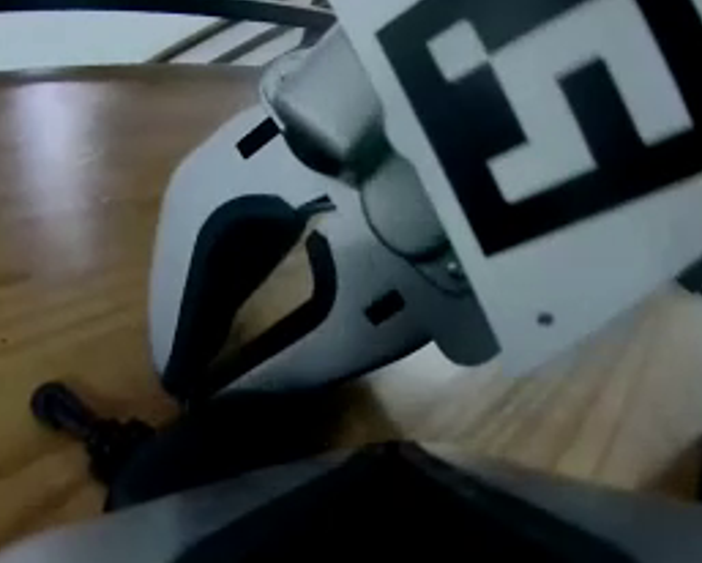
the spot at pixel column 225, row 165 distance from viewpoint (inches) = 5
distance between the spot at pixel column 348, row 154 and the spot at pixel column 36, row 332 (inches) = 6
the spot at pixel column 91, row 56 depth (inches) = 60
